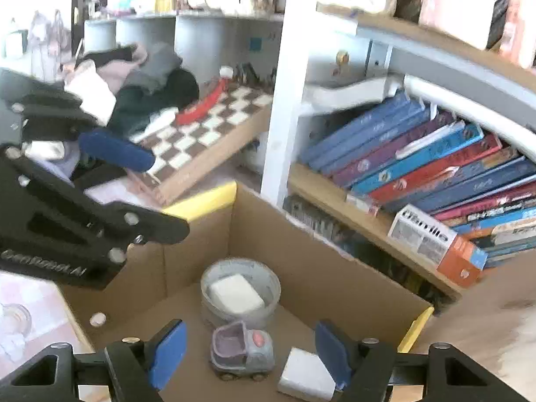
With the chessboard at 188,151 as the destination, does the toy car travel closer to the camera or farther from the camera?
farther
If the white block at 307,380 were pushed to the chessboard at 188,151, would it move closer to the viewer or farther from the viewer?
farther
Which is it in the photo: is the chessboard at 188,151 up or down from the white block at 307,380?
up
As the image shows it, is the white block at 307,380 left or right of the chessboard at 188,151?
right
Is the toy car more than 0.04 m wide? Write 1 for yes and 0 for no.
1
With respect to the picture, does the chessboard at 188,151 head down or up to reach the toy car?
down
